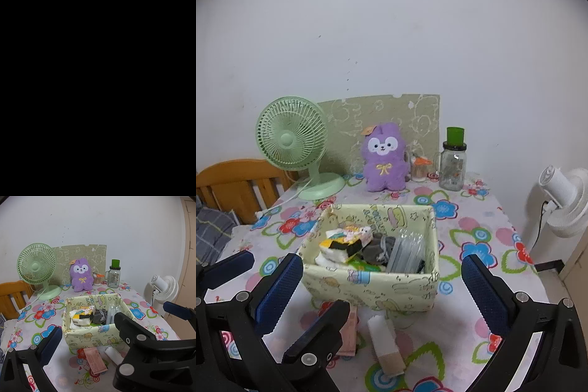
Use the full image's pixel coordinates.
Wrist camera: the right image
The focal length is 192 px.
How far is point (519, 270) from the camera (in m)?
0.28
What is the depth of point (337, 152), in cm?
68.4
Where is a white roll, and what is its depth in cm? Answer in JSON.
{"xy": [385, 345], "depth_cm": 20.2}
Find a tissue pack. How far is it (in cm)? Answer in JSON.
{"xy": [343, 246], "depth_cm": 26.0}
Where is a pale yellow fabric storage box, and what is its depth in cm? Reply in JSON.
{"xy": [370, 286], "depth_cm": 22.1}
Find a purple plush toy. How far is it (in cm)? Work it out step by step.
Location: (383, 159)
Edge pixels: (363, 158), (405, 156)
Apparent size = √((405 - 363)² + (158 - 156)²) = 42 px
Actual size ≈ 13.1 cm
Depth = focal length × actual size / apparent size = 192 × 13.1 / 42 = 59.9 cm
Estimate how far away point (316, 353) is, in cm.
6.4
